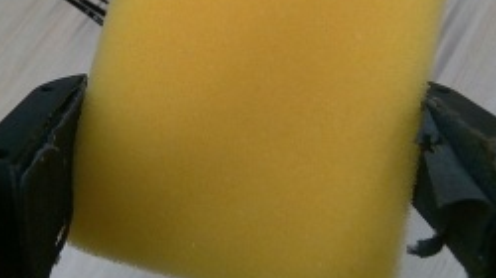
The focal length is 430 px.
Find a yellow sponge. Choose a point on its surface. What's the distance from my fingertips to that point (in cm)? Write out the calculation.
Where the fingertips would meet: pixel (239, 110), depth ≈ 11.4 cm
Yellow sponge: pixel (245, 167), depth ≈ 8.2 cm
Ahead = object depth − fingertip depth = 8.2 − 11.4 = -3.2 cm
Right of the fingertips ≈ -0.2 cm
Down from the fingertips ≈ 0.9 cm
Straight-line distance = √(ahead² + right² + down²) = √((-3.2)² + (-0.2)² + 0.9²) = 3.3 cm
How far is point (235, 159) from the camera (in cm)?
8.2
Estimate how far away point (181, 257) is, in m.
0.08
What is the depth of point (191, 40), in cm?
8.5
